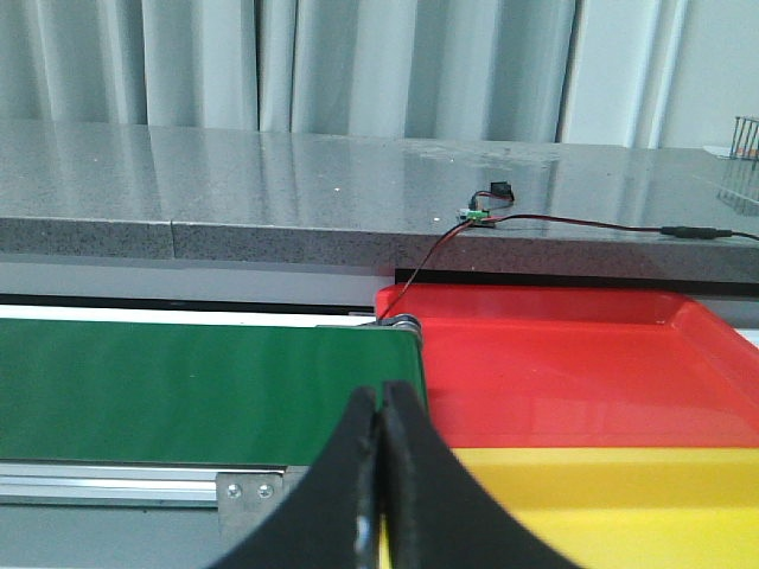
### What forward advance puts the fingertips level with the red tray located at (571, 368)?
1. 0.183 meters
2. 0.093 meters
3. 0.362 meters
3

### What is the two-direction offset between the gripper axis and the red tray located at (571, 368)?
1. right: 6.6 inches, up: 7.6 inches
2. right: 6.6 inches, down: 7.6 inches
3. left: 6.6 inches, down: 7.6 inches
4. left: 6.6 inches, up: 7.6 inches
2

